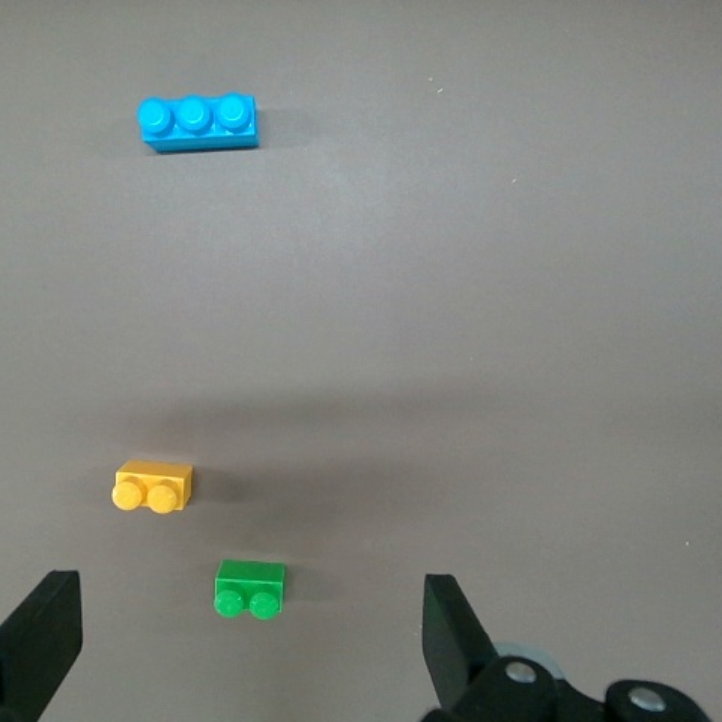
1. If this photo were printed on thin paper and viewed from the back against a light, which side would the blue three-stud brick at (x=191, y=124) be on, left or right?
Right
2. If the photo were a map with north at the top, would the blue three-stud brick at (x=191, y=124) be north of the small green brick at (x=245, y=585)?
Yes
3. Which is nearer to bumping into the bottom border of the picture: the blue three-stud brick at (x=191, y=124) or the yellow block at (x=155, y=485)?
The yellow block
